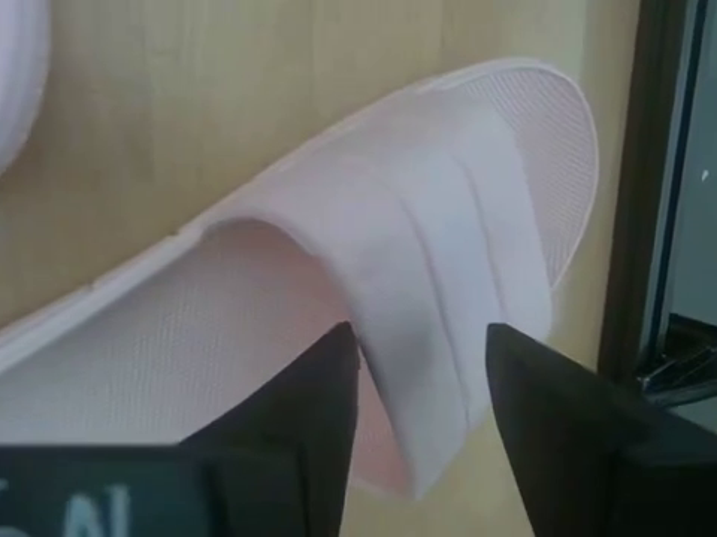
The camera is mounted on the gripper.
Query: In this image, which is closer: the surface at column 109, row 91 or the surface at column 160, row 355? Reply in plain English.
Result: The surface at column 109, row 91, by the look of it.
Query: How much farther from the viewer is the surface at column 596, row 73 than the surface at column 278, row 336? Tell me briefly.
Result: Around 3.3 centimeters deeper.
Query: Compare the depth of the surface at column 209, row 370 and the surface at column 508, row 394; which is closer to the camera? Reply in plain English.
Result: The surface at column 508, row 394, by the look of it.
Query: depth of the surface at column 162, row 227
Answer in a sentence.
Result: I'd say 14.2 centimeters.
